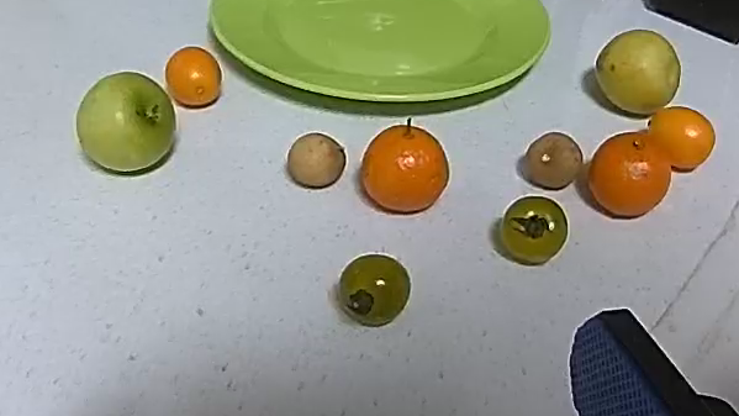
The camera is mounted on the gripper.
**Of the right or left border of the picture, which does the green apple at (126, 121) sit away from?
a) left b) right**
b)

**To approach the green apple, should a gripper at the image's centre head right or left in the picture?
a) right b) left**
b)

